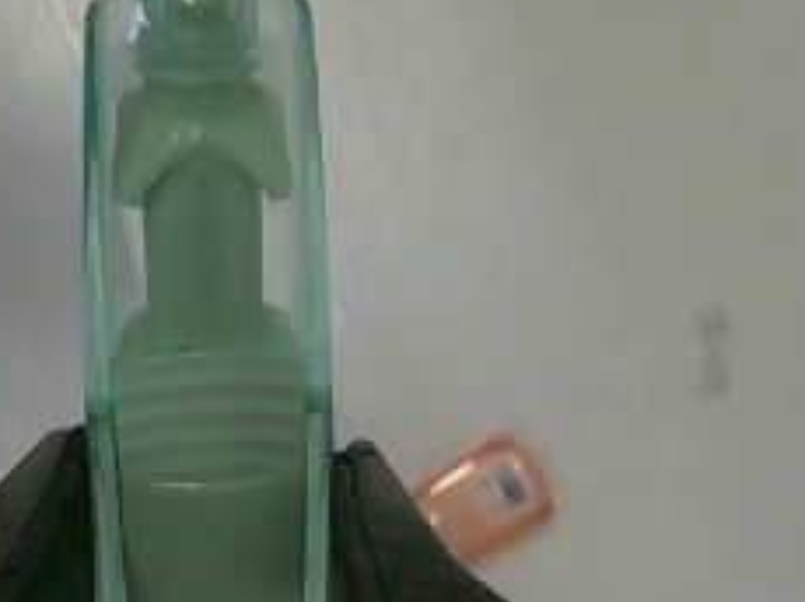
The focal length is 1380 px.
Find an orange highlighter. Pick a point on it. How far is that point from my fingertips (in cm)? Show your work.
Where the fingertips would meet: pixel (211, 468), depth ≈ 14.9 cm
Orange highlighter: pixel (488, 502), depth ≈ 39.1 cm
Ahead = object depth - fingertip depth = 39.1 - 14.9 = 24.2 cm
Right of the fingertips ≈ 6.9 cm
Down from the fingertips ≈ 4.1 cm
Straight-line distance = √(ahead² + right² + down²) = √(24.2² + 6.9² + 4.1²) = 25.5 cm
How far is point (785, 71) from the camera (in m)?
0.415
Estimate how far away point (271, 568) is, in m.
0.145
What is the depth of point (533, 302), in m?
0.409
